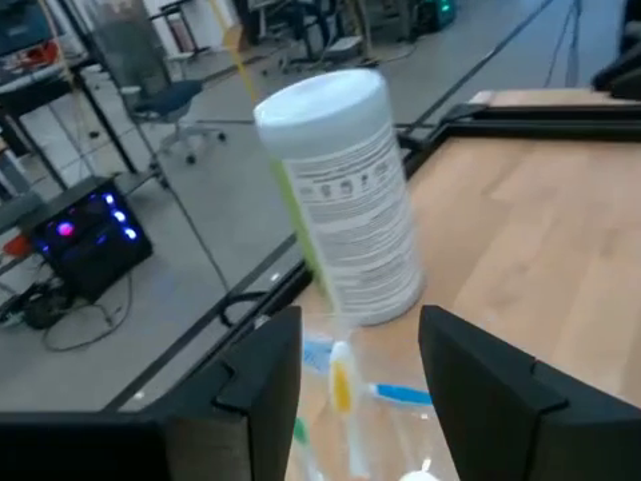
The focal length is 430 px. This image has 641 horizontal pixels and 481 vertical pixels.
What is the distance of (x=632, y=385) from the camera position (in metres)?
0.302

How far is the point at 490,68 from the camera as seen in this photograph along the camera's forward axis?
3362mm

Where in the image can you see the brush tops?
[342, 374]

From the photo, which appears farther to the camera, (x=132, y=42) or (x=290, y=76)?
(x=290, y=76)

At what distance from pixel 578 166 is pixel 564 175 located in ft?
0.087

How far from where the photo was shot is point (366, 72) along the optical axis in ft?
1.124

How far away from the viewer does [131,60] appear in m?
3.313

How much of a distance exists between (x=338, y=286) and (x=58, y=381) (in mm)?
1886

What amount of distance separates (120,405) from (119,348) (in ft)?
1.124

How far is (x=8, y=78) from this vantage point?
99.21 inches

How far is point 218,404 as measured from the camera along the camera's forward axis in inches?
2.37

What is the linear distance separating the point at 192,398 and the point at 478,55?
13.669 feet

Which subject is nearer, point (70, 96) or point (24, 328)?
point (24, 328)

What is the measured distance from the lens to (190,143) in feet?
12.530

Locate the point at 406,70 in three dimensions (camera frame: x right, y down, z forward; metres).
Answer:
(0.777, -1.537, 3.911)

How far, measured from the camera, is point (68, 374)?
181.3cm

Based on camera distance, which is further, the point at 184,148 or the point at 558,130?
the point at 184,148

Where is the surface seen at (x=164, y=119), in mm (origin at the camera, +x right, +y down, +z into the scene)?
(-1244, -967, 3455)
